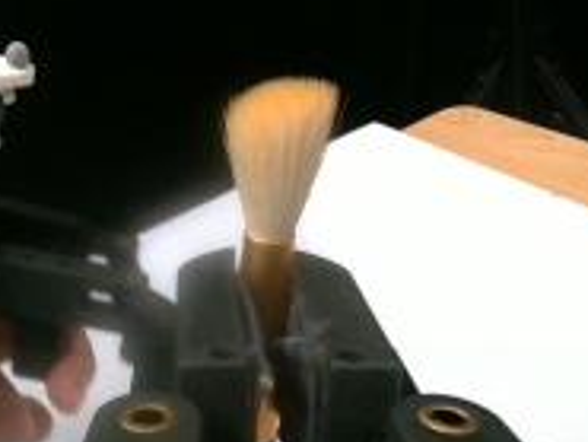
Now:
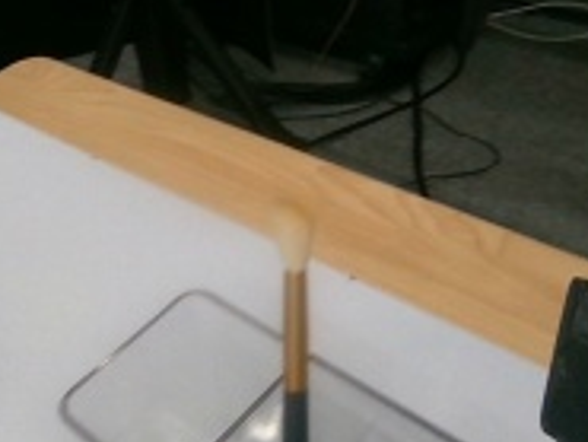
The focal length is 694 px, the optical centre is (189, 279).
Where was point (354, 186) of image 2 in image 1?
out of view
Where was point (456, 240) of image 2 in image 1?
out of view
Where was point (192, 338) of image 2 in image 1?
out of view
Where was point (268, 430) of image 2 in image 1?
out of view
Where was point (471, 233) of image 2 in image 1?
out of view
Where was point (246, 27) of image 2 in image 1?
out of view
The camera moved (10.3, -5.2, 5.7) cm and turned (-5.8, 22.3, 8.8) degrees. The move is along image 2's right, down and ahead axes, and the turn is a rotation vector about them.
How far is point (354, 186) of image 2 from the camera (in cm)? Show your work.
Match in image 1: out of view, so can't triangulate
Estimated depth ≈ 43.9 cm
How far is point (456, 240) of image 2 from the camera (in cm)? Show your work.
Match in image 1: out of view, so can't triangulate
Estimated depth ≈ 39.4 cm
